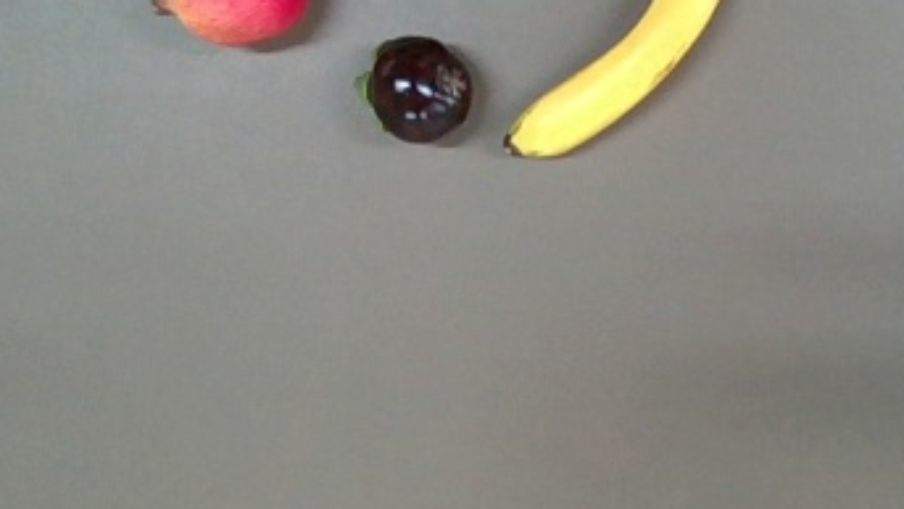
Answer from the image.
A hand sweeping in sideways from the right side of the frame would come level with which one first, the banana or the small dark round fruit at (415, 88)?
Options: the small dark round fruit | the banana
the banana
Suppose a coordinate system puts the small dark round fruit at (415, 88) at a higher x than the banana. Toward which image side, left or right, does x increase?
Options: right | left
left
